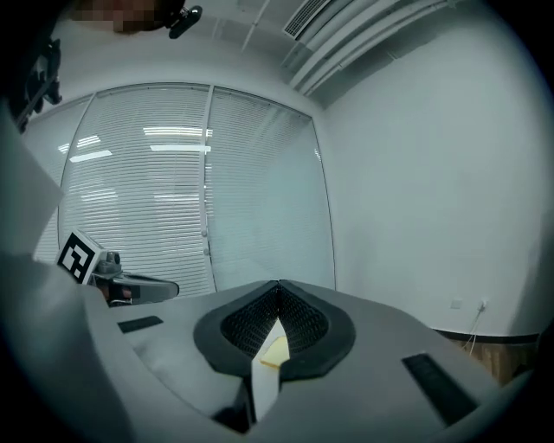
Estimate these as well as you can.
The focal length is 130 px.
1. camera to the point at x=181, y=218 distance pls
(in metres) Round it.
0.62 m
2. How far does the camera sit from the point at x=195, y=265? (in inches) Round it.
25 in
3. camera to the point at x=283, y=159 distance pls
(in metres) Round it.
0.98 m
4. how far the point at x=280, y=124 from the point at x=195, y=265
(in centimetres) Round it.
125 cm
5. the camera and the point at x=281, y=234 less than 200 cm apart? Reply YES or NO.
YES
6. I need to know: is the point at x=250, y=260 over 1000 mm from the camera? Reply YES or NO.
NO
